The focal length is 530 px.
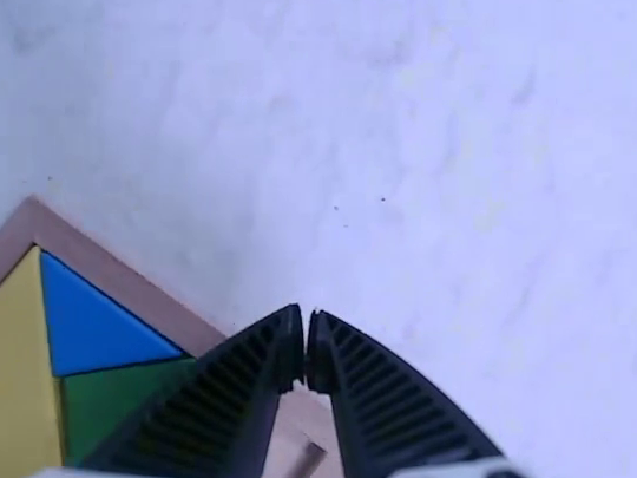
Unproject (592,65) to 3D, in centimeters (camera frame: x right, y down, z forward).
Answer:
(9.1, -5.8, 17.6)

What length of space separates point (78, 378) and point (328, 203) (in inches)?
3.41

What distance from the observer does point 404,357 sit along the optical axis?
164 millimetres

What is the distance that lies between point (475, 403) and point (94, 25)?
0.17 meters

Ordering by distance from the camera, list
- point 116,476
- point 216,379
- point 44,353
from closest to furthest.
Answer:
1. point 116,476
2. point 216,379
3. point 44,353

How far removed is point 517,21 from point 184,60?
0.11m

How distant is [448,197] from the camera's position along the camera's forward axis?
16.9cm

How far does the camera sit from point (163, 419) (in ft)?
0.30

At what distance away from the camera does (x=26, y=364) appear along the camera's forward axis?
14.9 cm

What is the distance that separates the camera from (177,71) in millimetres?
167

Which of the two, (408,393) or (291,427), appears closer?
(408,393)

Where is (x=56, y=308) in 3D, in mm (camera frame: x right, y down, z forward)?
(-72, 19, 151)

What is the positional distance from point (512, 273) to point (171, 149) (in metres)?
0.11

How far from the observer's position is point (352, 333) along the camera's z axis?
118 mm

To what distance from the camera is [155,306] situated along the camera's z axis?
0.500 ft

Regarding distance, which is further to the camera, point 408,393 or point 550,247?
point 550,247

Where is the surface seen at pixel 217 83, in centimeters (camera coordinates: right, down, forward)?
(-3.1, -4.8, 16.7)

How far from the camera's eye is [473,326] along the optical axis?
16.6 cm

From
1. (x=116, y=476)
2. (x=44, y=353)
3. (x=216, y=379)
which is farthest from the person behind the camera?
(x=44, y=353)

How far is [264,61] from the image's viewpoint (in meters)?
0.17

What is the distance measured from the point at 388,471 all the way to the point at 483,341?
0.10 metres

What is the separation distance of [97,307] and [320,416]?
7.0cm
